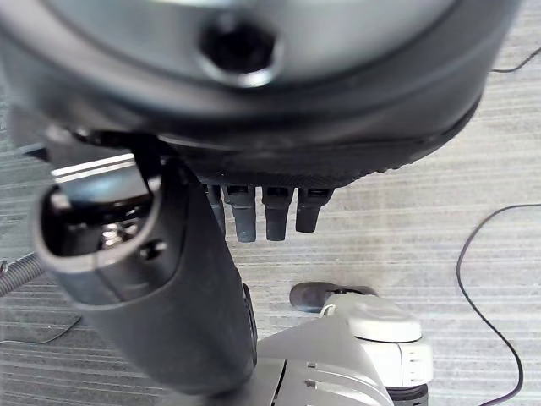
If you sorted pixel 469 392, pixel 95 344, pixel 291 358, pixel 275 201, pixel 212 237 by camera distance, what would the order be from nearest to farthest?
pixel 212 237 < pixel 275 201 < pixel 291 358 < pixel 469 392 < pixel 95 344

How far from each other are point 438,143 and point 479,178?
66.7 cm

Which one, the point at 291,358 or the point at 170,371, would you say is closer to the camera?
the point at 170,371

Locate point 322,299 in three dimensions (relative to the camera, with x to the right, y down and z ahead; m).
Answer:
(0.116, 0.196, 0.571)

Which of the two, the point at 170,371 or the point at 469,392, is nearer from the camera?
the point at 170,371

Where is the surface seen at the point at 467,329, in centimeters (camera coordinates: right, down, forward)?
(44.3, 26.4, 57.5)

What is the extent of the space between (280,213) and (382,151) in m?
0.09

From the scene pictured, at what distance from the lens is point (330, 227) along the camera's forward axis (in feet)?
2.11

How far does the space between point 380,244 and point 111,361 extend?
32.78 inches

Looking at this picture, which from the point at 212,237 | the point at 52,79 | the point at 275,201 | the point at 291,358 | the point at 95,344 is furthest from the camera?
the point at 95,344

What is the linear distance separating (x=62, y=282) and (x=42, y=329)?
1097mm

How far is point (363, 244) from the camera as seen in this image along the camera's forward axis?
62.5cm

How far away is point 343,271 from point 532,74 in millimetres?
630

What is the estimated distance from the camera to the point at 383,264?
61.4 centimetres

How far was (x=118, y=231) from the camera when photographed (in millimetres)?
55

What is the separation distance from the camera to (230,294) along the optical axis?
8.4cm

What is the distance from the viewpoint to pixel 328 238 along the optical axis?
25.31 inches

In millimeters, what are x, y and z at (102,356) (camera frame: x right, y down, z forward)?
(-500, 430, 761)

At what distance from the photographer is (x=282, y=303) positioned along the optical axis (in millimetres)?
667

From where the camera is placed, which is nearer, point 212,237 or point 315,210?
point 212,237

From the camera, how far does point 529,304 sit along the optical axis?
55.2 centimetres

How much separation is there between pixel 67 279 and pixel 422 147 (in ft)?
0.30

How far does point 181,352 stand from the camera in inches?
2.94
